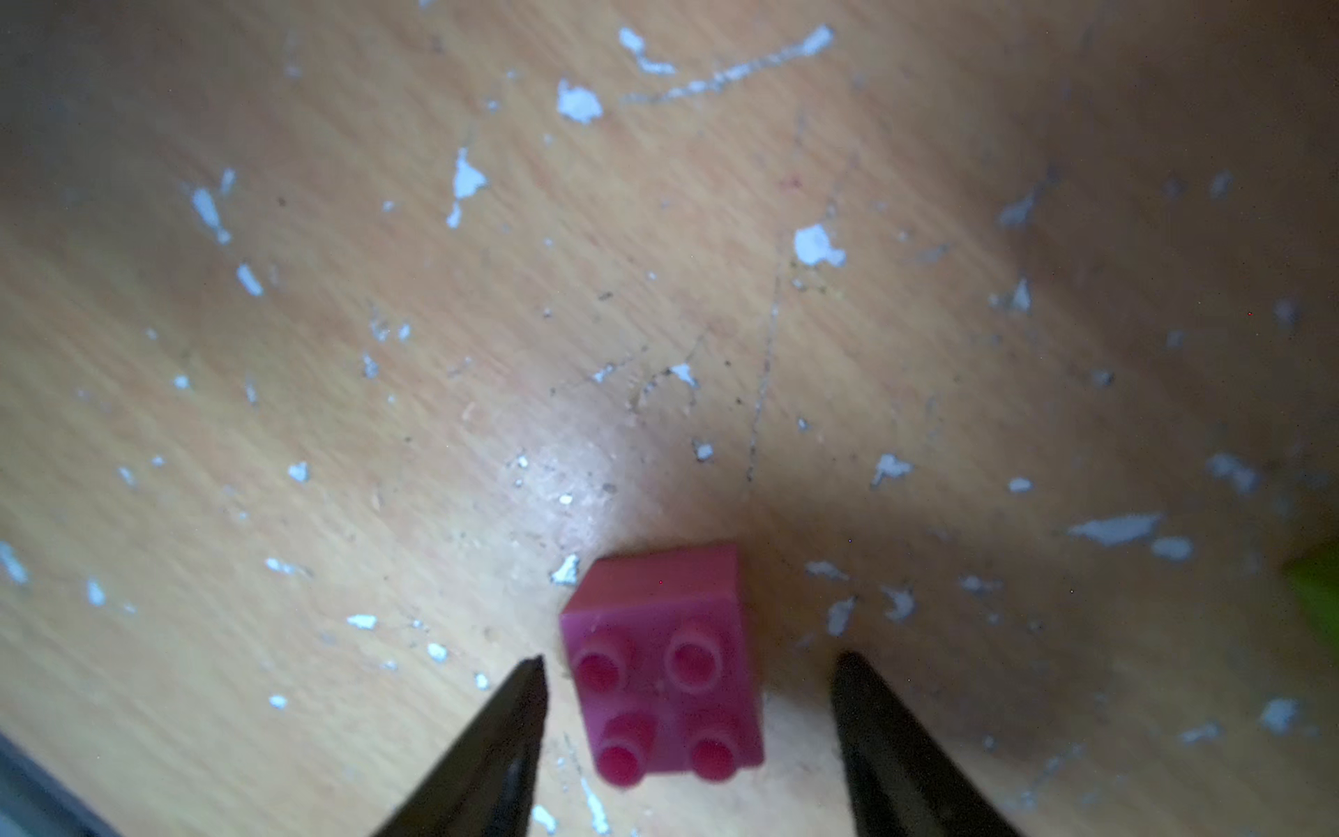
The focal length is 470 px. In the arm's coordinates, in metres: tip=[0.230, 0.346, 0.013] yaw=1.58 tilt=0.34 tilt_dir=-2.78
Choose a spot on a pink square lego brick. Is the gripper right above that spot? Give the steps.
Pink square lego brick: at (653, 614)
Spot straight below the gripper: (677, 682)
Gap right in the image ≈ -0.003 m
Gap up in the image ≈ 0.022 m
Image right, in the arm's axes = (cos(yaw), sin(yaw)) = (cos(1.58), sin(1.58)) = (-0.009, 1.000)
Image up, in the arm's axes = (-sin(yaw), cos(yaw)) = (-1.000, -0.009)
Move = gap right × image right + gap up × image up = -0.003 × (-0.009, 1.000) + 0.022 × (-1.000, -0.009) = (-0.022, -0.003) m
Goal = tip + move = (0.230, 0.346) + (-0.022, -0.003) = (0.208, 0.343) m
Distance to move = √((-0.022)² + (-0.003)²) = 0.022 m
Lined up (within 0.02 m)? 0.022 ≥ 0.02, so no
